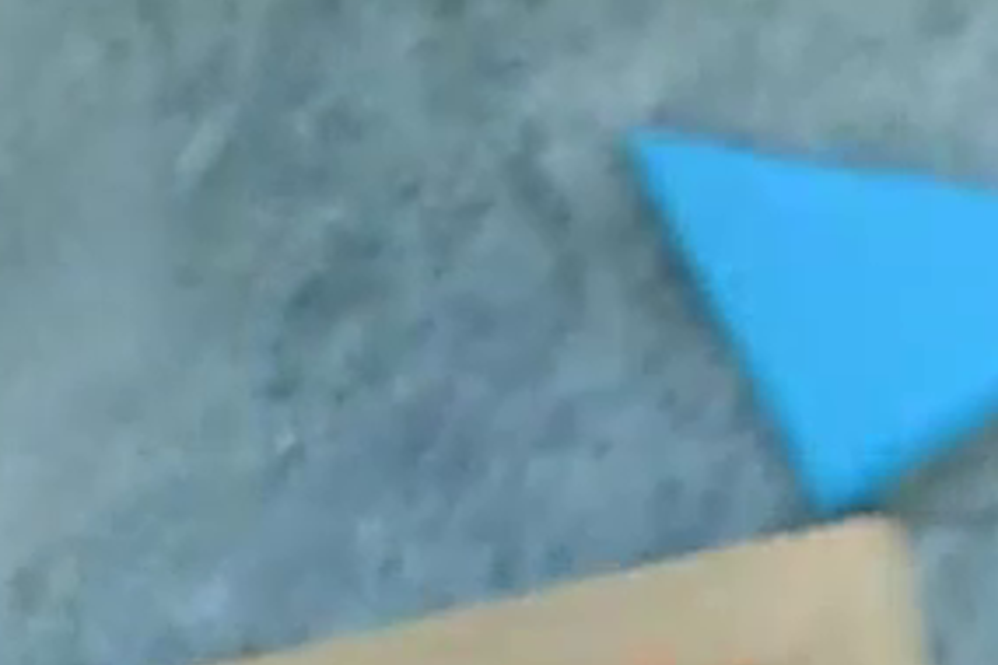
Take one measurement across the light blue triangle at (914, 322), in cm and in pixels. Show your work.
Physical size: about 2.6 cm
Opposite edges: (885, 491), (939, 181)
Apparent size = sqrt((939 - 885)^2 + (491 - 181)^2) = 315 px
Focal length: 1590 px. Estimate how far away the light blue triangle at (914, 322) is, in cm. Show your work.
Distance = focal length * physical size / apparent size = 1590 * 2.6 / 315 = 13.1 cm
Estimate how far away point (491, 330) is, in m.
0.153
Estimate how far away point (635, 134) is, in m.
0.146
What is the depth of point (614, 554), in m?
0.146
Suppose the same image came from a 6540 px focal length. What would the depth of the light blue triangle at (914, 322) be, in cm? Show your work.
Distance = focal length * physical size / apparent size = 6540 * 2.6 / 315 = 54.0 cm
